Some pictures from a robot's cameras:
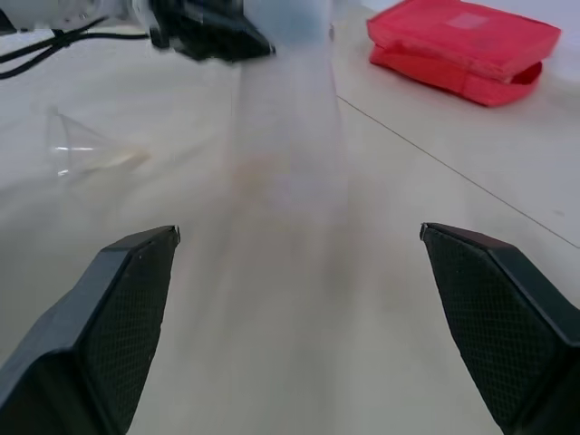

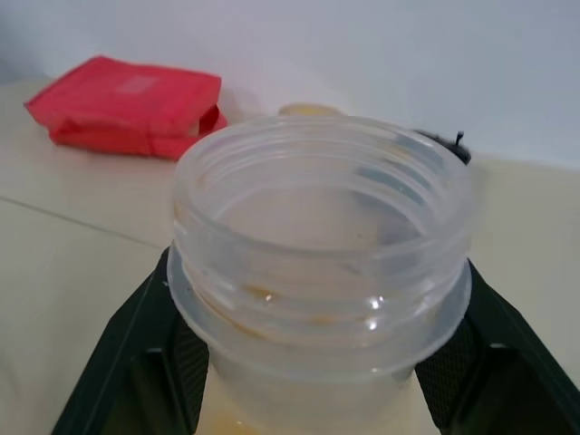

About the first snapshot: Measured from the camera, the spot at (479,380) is 73 mm away.
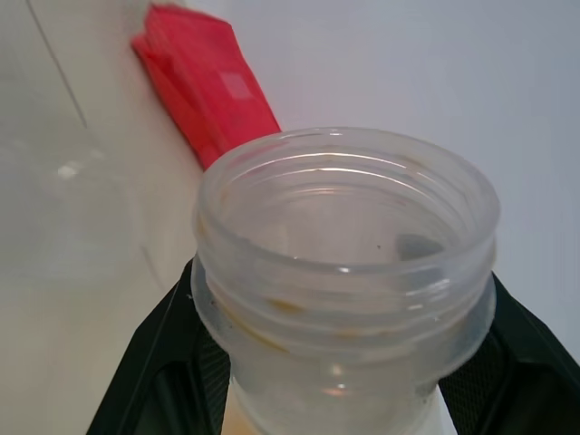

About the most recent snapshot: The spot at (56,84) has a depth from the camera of 333 mm.
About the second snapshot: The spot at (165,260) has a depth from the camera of 72 mm.
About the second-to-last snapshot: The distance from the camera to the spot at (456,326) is 65 mm.
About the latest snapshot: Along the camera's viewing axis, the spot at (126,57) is 449 mm out.
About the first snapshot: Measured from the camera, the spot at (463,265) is 80 mm away.
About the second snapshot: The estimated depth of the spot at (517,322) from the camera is 64 mm.
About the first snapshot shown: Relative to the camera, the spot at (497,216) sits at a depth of 320 mm.
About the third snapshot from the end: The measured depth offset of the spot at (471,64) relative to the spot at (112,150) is 125 mm.
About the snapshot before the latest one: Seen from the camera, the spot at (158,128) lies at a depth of 490 mm.
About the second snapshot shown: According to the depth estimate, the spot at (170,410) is 62 mm from the camera.
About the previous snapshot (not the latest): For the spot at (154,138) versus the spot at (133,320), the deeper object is the spot at (154,138).
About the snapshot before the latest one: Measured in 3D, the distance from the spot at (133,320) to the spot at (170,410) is 17 mm.
